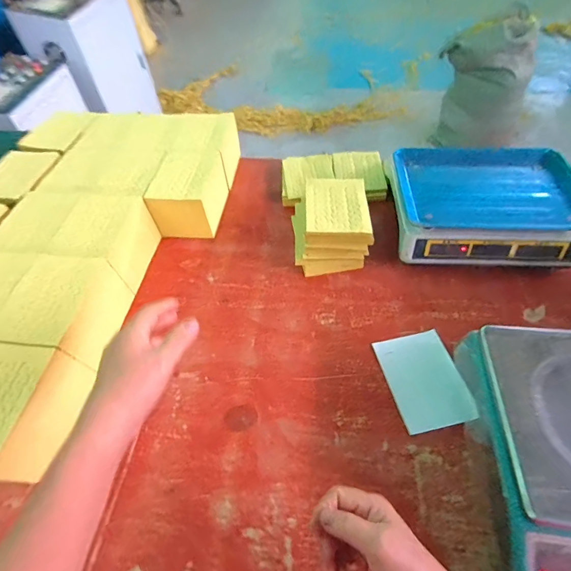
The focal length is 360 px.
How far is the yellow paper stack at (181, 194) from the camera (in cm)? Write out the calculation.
Edges: (187, 152), (187, 238)
Physical size ≈ 18.7 cm
Apparent size = 238 - 152 = 86 px
Depth = focal length × physical size / apparent size = 360 × 18.7 / 86 = 78.3 cm
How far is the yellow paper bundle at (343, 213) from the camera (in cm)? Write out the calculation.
Edges: (338, 179), (338, 247)
Physical size ≈ 13.1 cm
Apparent size = 247 - 179 = 68 px
Depth = focal length × physical size / apparent size = 360 × 13.1 / 68 = 69.4 cm
